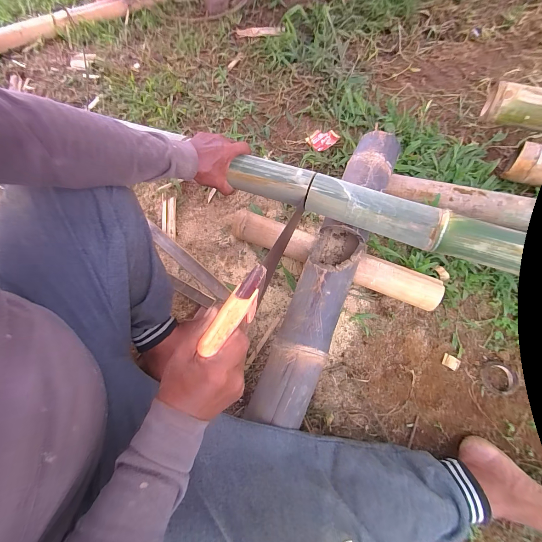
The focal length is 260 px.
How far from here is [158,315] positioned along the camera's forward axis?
480 mm

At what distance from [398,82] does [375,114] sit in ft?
0.68

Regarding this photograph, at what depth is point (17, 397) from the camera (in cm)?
21.6

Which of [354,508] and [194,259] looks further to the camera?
[194,259]

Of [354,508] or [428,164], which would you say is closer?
[354,508]

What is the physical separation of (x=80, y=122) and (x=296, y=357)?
17.55 inches

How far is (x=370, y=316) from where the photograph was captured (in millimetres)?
601

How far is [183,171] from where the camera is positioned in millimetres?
446

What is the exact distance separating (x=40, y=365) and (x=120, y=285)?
0.582ft

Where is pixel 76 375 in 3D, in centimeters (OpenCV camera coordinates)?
(-21.4, 11.5, 28.8)

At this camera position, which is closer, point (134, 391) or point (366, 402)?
point (134, 391)

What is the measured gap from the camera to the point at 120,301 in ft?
1.37

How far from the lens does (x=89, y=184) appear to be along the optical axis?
1.188ft

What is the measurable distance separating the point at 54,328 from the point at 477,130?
3.604 ft

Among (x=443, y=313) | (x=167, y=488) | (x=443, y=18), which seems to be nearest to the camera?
(x=167, y=488)

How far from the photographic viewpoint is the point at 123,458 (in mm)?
253

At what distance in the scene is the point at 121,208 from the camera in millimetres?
421

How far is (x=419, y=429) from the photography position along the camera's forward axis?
1.738 feet

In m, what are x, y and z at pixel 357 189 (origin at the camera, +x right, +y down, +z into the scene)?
(0.150, -0.142, 0.459)

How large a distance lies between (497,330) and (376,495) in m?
0.43

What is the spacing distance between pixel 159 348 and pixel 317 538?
37.3 centimetres

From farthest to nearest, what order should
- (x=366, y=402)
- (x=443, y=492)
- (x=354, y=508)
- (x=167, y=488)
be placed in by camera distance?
1. (x=366, y=402)
2. (x=443, y=492)
3. (x=354, y=508)
4. (x=167, y=488)

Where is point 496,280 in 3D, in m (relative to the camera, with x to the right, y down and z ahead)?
(0.508, 0.022, 0.591)
